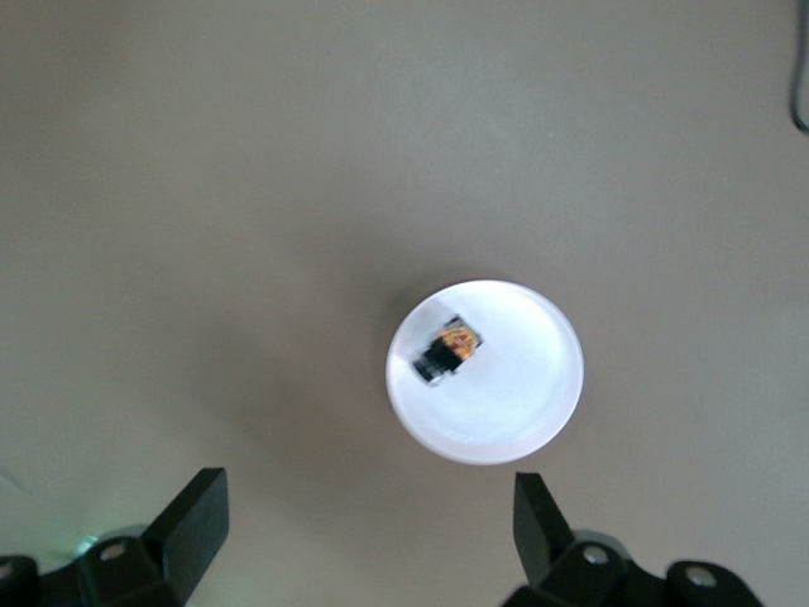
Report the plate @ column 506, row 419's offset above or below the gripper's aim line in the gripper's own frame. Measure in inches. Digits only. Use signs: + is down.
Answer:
3.6
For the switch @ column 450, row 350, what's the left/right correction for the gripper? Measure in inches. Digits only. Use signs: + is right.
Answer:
2.1
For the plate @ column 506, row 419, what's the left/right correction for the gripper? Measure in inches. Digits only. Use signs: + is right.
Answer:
4.4
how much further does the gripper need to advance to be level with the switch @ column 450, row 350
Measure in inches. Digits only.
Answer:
11.3
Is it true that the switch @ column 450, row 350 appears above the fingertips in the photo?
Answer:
yes
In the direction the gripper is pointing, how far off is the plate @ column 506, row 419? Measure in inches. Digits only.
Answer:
12.5
